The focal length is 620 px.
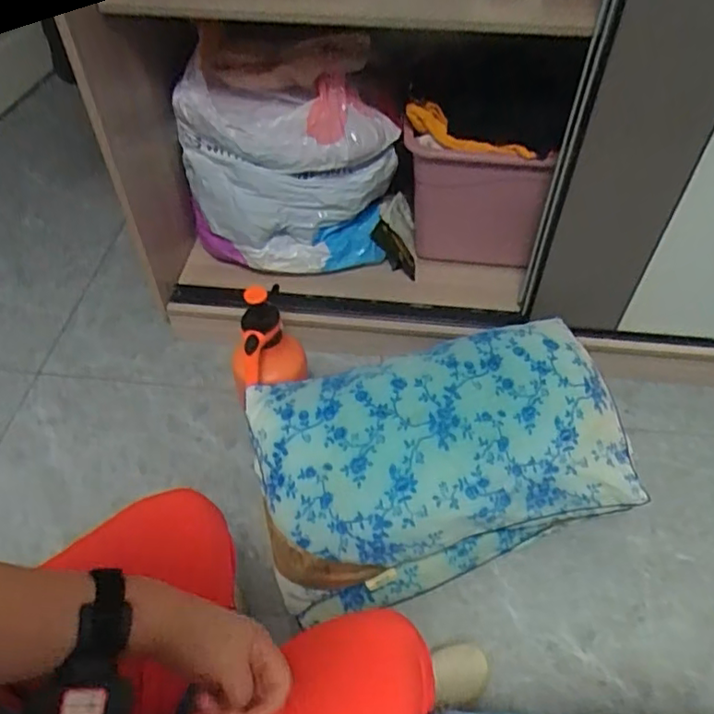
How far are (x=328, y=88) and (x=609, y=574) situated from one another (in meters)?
1.17

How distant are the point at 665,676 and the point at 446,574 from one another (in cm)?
39.2

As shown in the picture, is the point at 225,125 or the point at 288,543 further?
the point at 225,125

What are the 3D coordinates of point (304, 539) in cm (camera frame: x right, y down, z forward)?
(-8.4, 29.3, 99.1)

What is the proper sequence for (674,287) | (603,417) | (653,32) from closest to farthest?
(653,32), (603,417), (674,287)

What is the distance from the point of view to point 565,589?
112.1cm

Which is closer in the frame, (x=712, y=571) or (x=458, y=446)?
(x=458, y=446)

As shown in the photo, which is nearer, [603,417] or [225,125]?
[603,417]

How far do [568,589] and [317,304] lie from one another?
2.725 feet

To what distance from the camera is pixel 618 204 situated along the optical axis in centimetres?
104.0

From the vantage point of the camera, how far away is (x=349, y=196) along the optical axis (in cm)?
143.3

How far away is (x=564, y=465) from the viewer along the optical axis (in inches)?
41.69

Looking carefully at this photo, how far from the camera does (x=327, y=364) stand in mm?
1535

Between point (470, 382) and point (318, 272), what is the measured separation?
606 mm

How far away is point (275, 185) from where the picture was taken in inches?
55.99

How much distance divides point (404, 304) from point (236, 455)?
0.53 meters

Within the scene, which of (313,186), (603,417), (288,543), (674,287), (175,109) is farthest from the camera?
(175,109)

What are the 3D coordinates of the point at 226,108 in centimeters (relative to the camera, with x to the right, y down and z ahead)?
(-30.3, -57.6, 142.8)

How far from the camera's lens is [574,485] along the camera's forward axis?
3.492ft

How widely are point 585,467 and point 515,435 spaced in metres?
0.14

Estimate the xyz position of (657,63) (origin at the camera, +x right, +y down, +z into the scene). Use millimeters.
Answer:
(407, -398, 835)

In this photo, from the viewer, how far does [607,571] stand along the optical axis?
1137mm

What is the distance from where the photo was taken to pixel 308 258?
1524 millimetres
